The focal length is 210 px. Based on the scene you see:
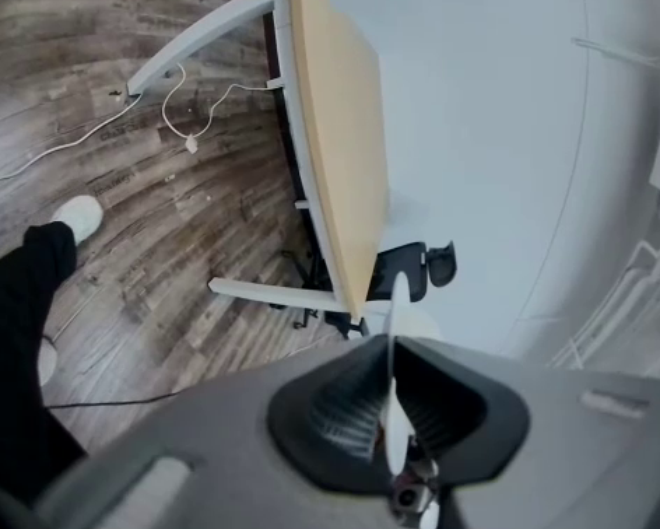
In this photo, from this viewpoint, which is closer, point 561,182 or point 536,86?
point 536,86

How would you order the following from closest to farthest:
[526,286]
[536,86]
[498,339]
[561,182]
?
[536,86]
[561,182]
[526,286]
[498,339]

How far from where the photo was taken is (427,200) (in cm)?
134.2

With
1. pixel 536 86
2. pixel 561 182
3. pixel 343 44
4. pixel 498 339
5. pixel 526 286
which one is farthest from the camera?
pixel 498 339

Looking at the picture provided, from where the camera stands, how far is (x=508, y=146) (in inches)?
35.82

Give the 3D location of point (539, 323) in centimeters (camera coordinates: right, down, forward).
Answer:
(244.7, 84.1, 176.8)

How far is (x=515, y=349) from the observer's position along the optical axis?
2159mm

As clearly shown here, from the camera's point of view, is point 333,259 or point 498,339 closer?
point 333,259

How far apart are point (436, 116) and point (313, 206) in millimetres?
1144

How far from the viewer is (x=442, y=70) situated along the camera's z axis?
792 mm

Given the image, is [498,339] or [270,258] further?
[498,339]

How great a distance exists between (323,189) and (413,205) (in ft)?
3.88

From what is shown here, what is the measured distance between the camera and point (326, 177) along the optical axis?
0.41 meters

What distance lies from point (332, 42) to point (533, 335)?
3366 mm

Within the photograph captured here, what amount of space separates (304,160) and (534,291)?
2.43 metres

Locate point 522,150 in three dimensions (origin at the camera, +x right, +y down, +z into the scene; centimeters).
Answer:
(123.2, -73.2, 88.4)

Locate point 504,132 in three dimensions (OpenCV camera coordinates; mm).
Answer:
(1064, -824, 869)

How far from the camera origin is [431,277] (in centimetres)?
109.5

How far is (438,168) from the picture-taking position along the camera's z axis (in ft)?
3.86

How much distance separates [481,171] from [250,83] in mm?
1638

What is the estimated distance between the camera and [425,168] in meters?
1.21

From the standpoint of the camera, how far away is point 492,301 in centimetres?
173.4

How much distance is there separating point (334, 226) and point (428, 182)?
112.2 cm
